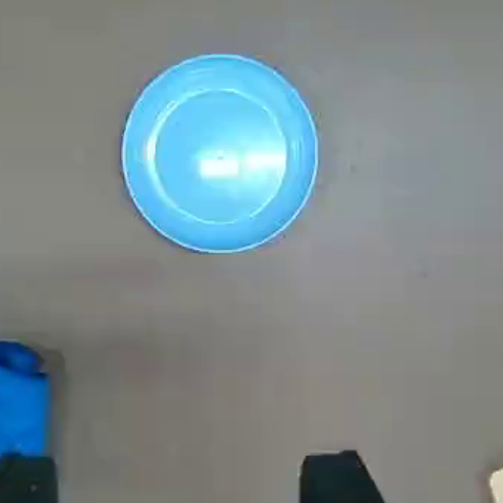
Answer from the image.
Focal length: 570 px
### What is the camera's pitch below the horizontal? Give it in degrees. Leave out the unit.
84

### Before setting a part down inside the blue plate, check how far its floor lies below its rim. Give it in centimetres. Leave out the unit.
1.5

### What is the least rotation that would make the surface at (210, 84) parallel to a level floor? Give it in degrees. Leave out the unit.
18

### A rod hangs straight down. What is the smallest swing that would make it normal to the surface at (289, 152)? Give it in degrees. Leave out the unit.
20

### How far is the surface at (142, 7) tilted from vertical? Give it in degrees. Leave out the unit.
90

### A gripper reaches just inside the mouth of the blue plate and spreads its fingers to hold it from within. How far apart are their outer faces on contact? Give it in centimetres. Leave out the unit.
18.4

